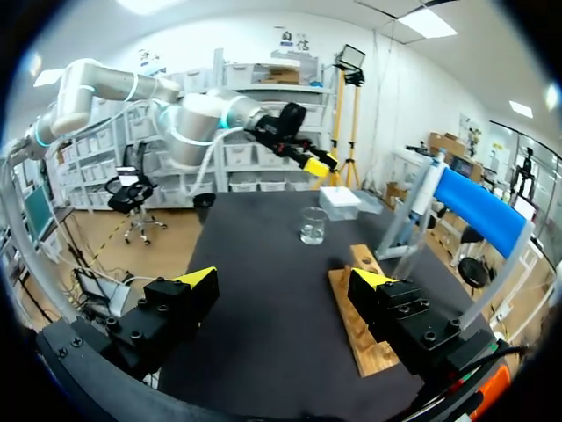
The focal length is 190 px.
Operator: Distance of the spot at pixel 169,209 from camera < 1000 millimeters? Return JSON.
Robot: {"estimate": false}
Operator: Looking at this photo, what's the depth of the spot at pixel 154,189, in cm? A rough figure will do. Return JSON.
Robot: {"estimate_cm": 182}
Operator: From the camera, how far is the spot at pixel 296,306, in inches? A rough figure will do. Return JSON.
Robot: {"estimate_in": 12}
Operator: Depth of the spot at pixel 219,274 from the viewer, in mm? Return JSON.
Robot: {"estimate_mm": 375}
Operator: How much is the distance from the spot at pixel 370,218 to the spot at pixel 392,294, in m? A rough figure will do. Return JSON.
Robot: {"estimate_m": 0.59}
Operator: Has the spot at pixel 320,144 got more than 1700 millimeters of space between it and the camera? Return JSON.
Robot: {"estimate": true}
